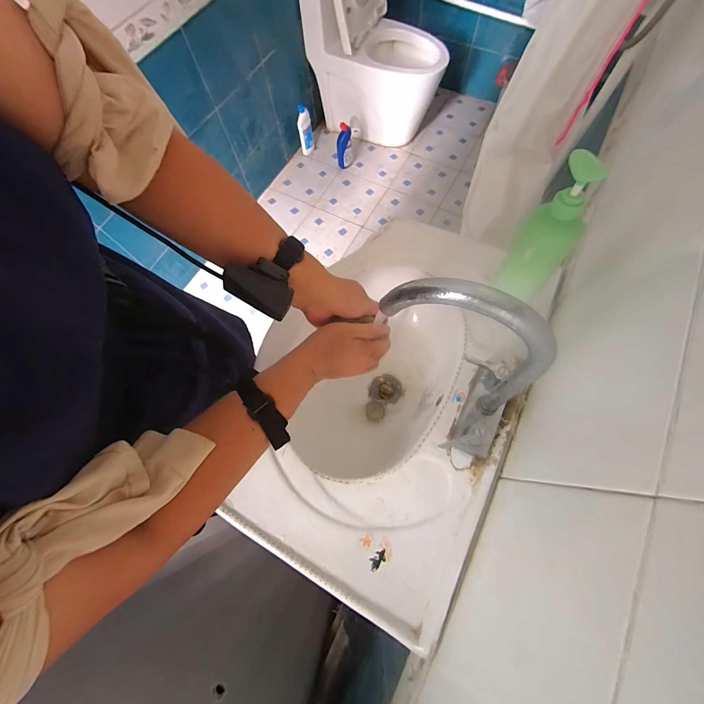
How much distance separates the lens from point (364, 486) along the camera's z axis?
18.25 inches

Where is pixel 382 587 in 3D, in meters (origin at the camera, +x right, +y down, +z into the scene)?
(0.042, 0.317, 0.412)

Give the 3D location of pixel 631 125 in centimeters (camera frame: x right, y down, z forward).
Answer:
(66.8, -54.1, 72.9)

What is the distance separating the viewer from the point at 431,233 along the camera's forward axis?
2.054ft

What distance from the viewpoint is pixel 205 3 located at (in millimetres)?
1072

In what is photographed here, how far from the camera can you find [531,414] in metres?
0.46

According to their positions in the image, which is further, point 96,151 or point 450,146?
point 450,146

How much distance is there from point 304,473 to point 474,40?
2.61 metres

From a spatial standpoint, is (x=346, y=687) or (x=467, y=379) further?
(x=346, y=687)

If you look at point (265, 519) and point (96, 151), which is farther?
point (265, 519)

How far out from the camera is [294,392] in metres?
0.34

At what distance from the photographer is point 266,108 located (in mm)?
1543

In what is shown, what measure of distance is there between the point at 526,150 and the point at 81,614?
1052 mm

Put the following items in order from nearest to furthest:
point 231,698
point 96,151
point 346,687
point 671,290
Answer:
point 96,151 → point 671,290 → point 231,698 → point 346,687

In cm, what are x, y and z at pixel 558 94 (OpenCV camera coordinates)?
(42.7, -53.1, 63.1)

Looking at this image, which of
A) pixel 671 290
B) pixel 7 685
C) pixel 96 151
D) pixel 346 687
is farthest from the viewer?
pixel 346 687

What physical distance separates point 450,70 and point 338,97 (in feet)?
3.01

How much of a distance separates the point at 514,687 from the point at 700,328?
0.51m

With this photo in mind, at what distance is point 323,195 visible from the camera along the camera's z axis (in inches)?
69.65

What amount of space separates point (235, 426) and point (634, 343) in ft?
1.73

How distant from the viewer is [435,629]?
1.237 feet

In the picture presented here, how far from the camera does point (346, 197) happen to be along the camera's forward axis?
1774 millimetres

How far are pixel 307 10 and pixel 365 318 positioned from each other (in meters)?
1.83
